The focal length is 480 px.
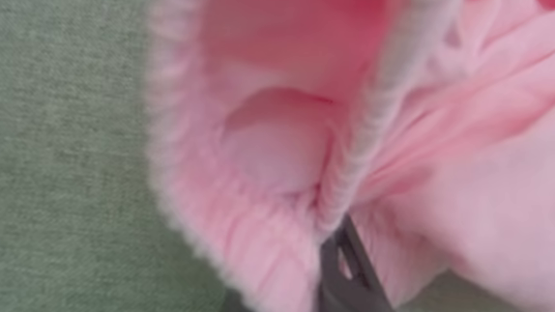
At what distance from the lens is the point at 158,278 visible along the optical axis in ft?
0.340

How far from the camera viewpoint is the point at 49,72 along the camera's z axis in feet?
0.394

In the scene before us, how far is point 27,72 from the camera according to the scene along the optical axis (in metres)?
0.119

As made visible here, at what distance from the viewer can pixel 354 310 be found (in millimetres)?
76

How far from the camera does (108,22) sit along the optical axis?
5.23 inches

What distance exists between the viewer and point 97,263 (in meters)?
0.102

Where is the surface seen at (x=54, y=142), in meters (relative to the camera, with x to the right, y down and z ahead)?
(-0.053, -0.003, 0.112)

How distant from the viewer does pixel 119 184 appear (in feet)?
0.365

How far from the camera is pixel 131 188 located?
4.39 inches

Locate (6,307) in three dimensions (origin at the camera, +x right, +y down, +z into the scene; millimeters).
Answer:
(-55, 31, 93)

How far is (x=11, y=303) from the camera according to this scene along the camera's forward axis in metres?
0.094

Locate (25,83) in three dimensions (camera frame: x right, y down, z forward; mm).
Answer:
(-62, -18, 117)
